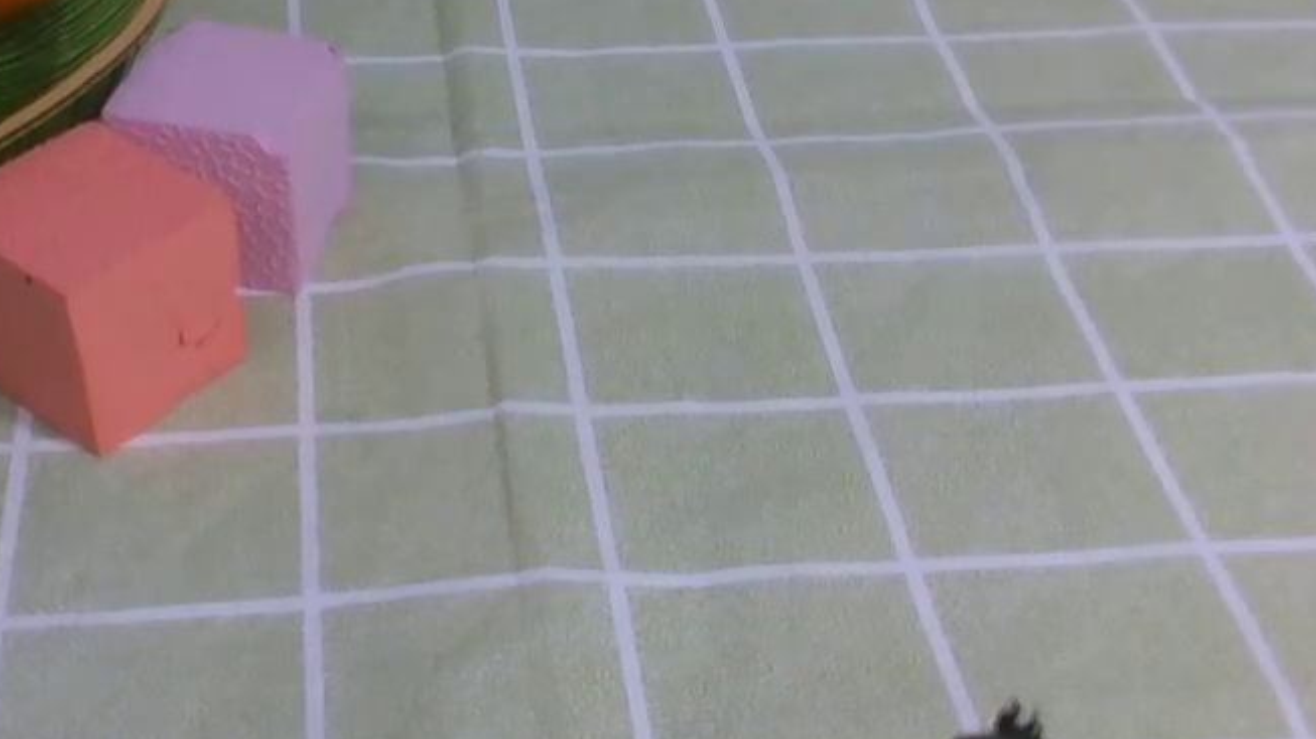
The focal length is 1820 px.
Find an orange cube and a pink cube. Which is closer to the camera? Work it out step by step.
Orange cube: at (81, 238), depth ≈ 31.3 cm
Pink cube: at (234, 93), depth ≈ 34.7 cm
Depths: 31.3 < 34.7
Closer to the camera: orange cube
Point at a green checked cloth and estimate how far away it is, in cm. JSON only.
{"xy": [1030, 294], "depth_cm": 37.2}
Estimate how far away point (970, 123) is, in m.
0.418
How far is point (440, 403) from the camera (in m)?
0.342
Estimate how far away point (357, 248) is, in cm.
37.7
